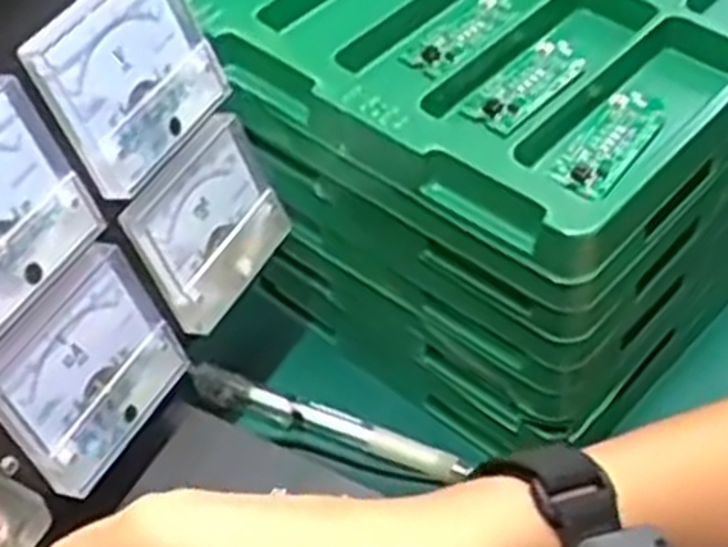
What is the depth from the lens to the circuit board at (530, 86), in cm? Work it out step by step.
Opposite edges: (472, 120), (568, 41)
Actual size across the view ≈ 4.8 cm
Size in pixels = √((568 - 472)² + (120 - 41)²) = 124 px
Focal length ≈ 1050 px
Distance = focal length × actual size / size in pixels = 1050 × 4.8 / 124 = 40.6 cm
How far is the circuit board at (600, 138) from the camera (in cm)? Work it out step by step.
Opposite edges: (646, 96), (567, 189)
Actual size across the view ≈ 4.5 cm
Size in pixels = √((646 - 567)² + (189 - 96)²) = 122 px
Distance = focal length × actual size / size in pixels = 1050 × 4.5 / 122 = 38.7 cm
